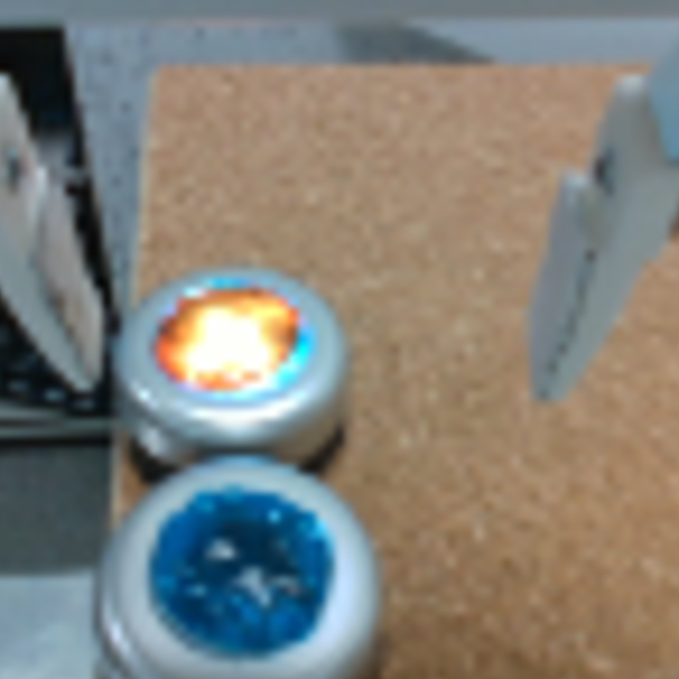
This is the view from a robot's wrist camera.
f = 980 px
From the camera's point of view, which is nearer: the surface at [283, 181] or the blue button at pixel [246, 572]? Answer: blue button at pixel [246, 572]
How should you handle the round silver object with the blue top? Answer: Keep the fingers lined up over it and touch its top gently so it doesn't tip or slide.
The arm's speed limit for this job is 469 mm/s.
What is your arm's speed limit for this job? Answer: 469 mm/s
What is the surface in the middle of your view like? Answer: It is a brown, speckled board that looks like cork.
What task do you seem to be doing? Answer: Reaching toward or pressing round buttons
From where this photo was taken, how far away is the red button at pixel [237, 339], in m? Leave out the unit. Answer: 0.275
